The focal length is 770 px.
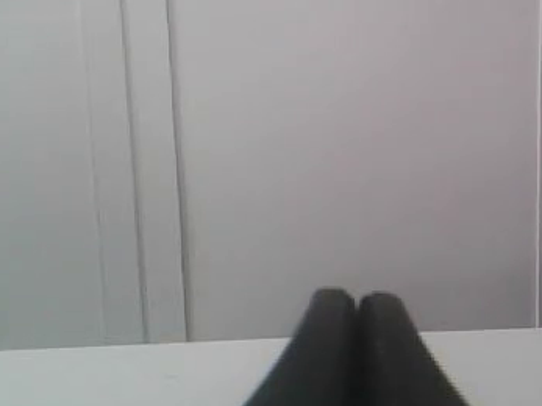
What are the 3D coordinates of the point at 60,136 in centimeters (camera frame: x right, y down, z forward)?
(-26.1, -8.4, 99.6)

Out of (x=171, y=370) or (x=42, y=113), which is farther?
(x=42, y=113)

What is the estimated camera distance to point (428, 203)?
0.965m

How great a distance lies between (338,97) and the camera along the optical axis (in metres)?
0.951

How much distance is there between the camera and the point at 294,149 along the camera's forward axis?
0.969 meters

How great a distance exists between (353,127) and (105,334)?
0.416m

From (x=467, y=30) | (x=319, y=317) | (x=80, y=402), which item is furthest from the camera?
(x=467, y=30)

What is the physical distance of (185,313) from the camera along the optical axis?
40.54 inches

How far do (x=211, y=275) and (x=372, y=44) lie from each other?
14.11 inches

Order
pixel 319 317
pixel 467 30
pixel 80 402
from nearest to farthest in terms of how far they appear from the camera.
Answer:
1. pixel 319 317
2. pixel 80 402
3. pixel 467 30

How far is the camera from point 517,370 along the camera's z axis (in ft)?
2.207

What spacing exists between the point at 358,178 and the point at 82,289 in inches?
14.95

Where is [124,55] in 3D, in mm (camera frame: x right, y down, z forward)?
(-180, -183, 967)

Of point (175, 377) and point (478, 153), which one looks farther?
point (478, 153)

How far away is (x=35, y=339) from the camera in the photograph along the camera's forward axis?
105.3cm

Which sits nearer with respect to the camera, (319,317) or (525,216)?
(319,317)

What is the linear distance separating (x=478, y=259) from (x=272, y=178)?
28.3 cm

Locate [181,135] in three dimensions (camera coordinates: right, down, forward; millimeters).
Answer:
(-111, -86, 981)

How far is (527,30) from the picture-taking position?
91.0cm

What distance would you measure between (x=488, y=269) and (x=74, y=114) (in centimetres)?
55.6

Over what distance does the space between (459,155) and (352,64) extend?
17.7cm

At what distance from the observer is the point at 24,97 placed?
99.2cm

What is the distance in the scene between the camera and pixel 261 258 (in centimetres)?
100.1
